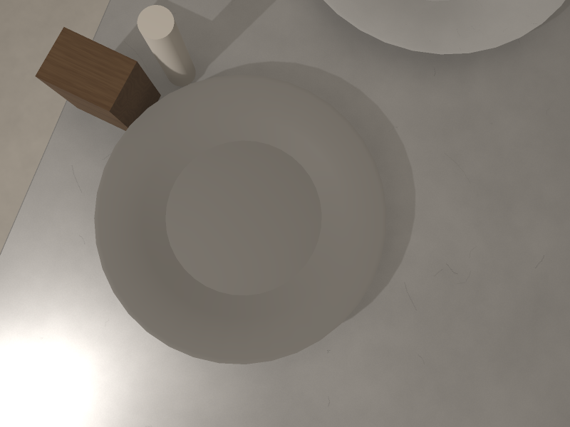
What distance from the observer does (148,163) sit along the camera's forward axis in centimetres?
29.2

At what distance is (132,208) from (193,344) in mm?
107

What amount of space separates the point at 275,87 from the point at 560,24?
24.9cm

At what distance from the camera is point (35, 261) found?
29.4 cm

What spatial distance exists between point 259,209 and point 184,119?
0.289 feet

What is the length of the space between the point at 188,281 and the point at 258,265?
5.3 centimetres

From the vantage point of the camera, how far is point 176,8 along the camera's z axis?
0.319 m

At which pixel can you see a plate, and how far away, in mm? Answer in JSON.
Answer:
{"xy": [240, 219], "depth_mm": 298}

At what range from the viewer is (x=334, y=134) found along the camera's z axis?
11.53 inches

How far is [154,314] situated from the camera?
274 mm

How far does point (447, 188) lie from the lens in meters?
0.309

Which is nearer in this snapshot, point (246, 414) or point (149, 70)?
point (246, 414)

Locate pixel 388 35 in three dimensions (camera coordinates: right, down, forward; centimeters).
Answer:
(8.1, -13.9, 30.4)

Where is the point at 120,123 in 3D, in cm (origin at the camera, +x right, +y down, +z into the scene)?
(-11.8, -6.4, 28.0)

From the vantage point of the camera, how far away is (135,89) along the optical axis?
27.0cm

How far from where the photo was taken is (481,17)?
313 millimetres
